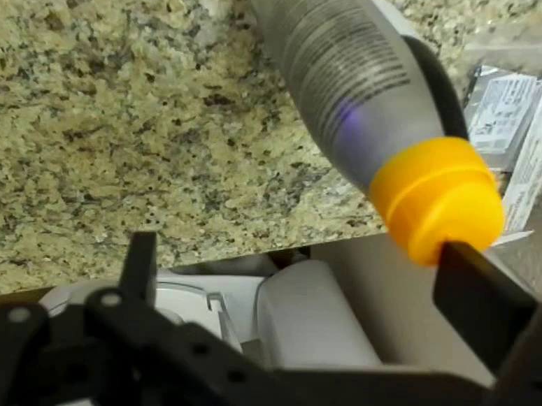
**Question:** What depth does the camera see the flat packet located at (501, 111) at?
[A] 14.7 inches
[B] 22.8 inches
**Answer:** A

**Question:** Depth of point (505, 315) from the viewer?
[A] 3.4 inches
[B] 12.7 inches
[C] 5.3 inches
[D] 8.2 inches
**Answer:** C

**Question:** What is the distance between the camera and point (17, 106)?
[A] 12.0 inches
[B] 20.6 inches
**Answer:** A

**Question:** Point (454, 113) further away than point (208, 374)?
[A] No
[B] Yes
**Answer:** B

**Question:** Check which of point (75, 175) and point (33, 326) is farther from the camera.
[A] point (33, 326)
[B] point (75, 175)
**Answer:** B

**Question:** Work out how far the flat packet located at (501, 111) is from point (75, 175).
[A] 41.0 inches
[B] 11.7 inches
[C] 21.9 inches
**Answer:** B

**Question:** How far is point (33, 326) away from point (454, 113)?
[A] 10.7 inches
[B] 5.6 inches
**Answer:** B

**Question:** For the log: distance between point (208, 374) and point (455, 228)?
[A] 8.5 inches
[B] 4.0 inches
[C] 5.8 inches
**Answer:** B

